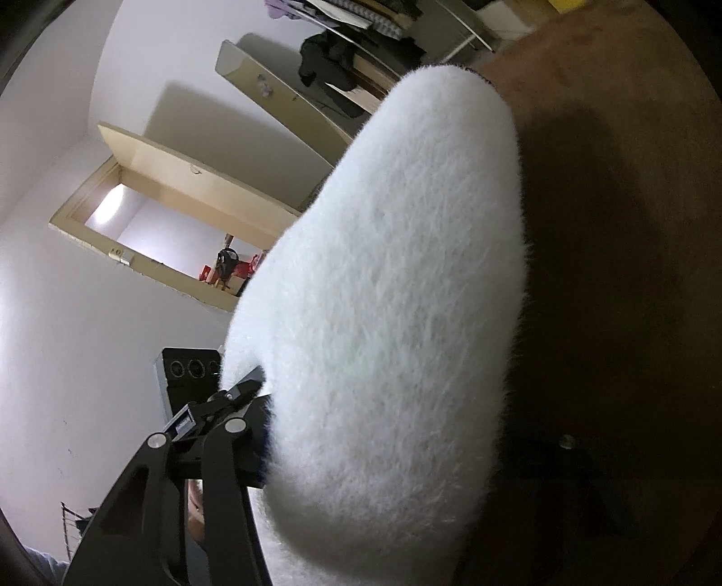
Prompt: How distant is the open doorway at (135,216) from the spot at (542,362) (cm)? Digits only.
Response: 524.0

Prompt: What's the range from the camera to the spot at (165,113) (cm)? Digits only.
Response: 148.5

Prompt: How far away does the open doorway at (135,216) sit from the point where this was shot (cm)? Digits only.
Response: 336.3

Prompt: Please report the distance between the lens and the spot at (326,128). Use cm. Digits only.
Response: 170.0

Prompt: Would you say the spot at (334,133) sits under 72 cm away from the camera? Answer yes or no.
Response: No.

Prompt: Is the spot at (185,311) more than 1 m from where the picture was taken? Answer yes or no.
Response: Yes.

